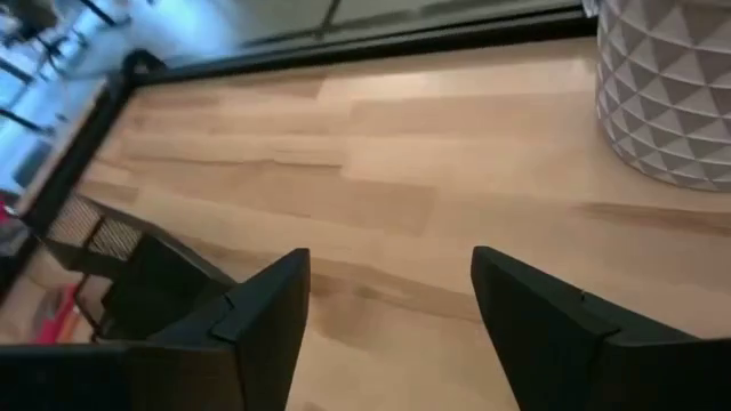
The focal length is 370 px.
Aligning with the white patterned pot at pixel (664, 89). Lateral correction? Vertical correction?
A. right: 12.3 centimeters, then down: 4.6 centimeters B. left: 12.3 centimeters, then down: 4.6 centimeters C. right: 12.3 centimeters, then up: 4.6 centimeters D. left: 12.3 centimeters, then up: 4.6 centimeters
C.
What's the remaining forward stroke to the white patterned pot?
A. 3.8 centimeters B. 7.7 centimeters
B.
